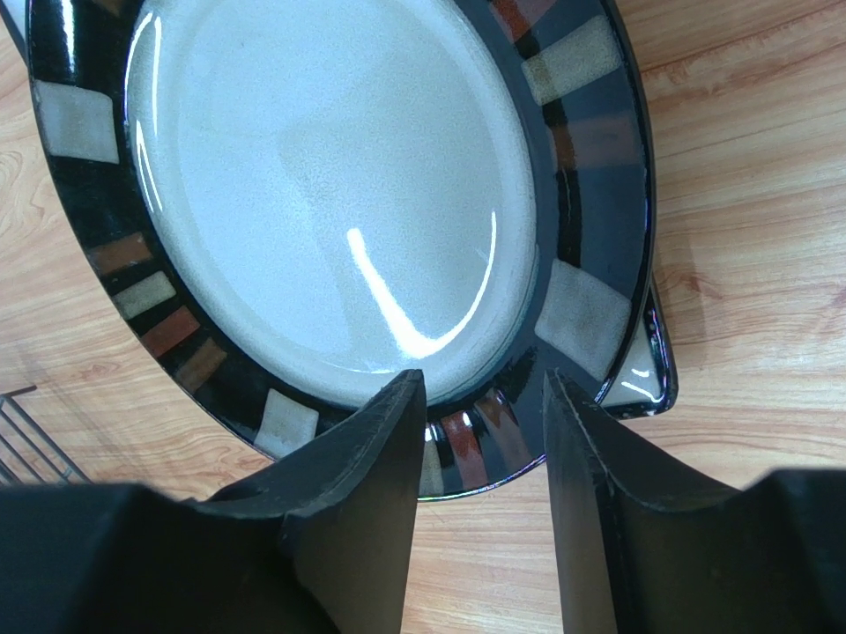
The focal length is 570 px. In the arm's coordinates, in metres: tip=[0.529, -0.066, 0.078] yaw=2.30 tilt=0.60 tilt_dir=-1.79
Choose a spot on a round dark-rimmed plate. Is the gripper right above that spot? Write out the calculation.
Round dark-rimmed plate: at (555, 40)
Where the gripper would land: (517, 336)
Gap right in the image: about 0.012 m
Gap up in the image: about 0.081 m
Image right, in the arm's axes = (cos(yaw), sin(yaw)) = (cos(2.30), sin(2.30)) = (-0.666, 0.746)
Image up, in the arm's axes = (-sin(yaw), cos(yaw)) = (-0.746, -0.666)
Move = gap right * image right + gap up * image up = 0.012 * (-0.666, 0.746) + 0.081 * (-0.746, -0.666) = (-0.068, -0.045) m
New position = tip + move = (0.529, -0.066) + (-0.068, -0.045) = (0.461, -0.111) m
Length of the move = sqrt((-0.068)^2 + (-0.045)^2) = 0.082 m
Lined up (within 0.02 m)? 0.082 >= 0.02, so no
